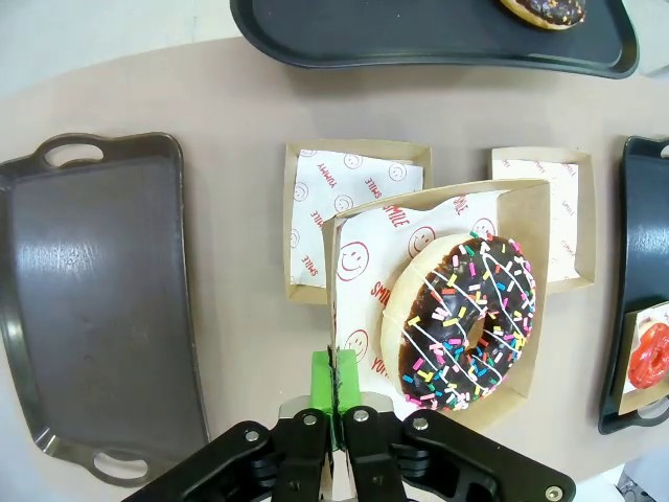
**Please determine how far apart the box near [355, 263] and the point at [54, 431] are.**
roughly 50.9 cm

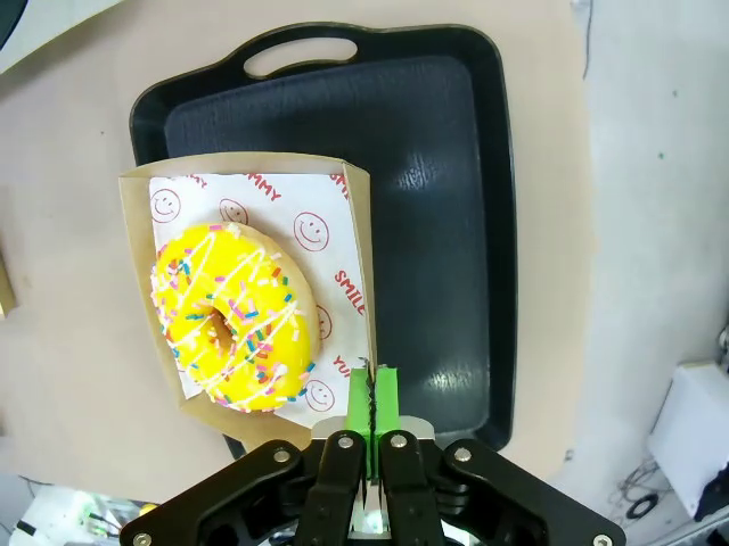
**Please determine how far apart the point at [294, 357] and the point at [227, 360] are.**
roughly 3.1 cm

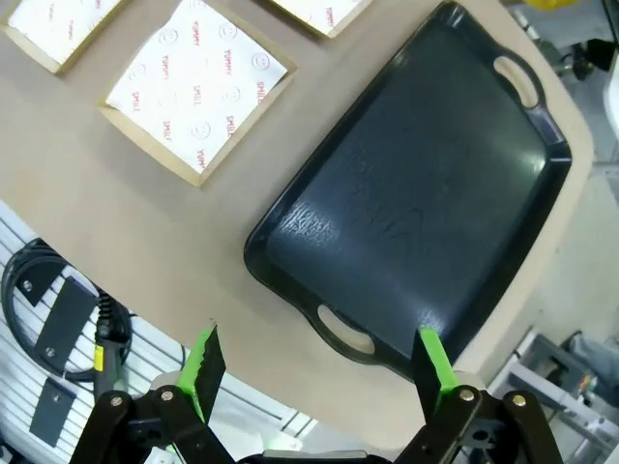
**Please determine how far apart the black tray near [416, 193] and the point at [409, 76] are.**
roughly 12.9 cm

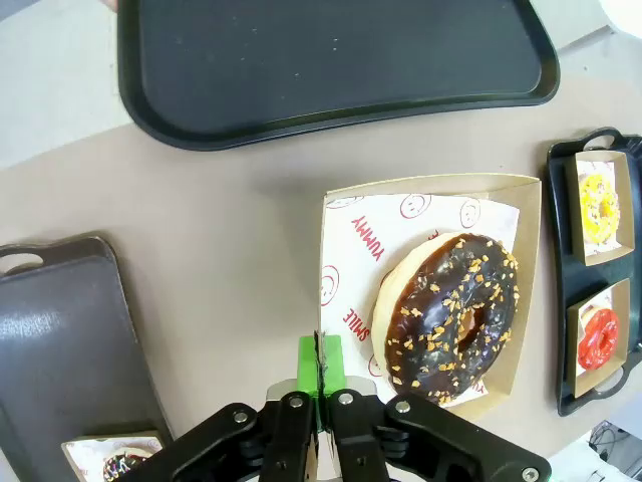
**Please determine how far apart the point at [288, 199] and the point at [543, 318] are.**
roughly 35.8 cm

